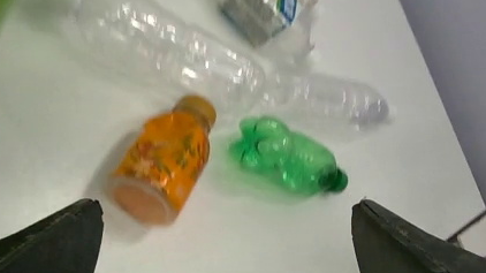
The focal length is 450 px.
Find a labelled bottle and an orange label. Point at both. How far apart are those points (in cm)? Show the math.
Labelled bottle: pixel (152, 182), depth ≈ 33.9 cm
Orange label: pixel (167, 158), depth ≈ 35.8 cm
Difference across the image ≈ 1.9 cm
Depth difference = 35.8 − 33.9 = 1.9 cm
Distance = √(difference across the image² + depth difference²) = √(1.9² + 1.9²) = 2.7 cm
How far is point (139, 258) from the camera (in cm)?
37.9
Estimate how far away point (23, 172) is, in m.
0.34
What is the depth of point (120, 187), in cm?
35.4
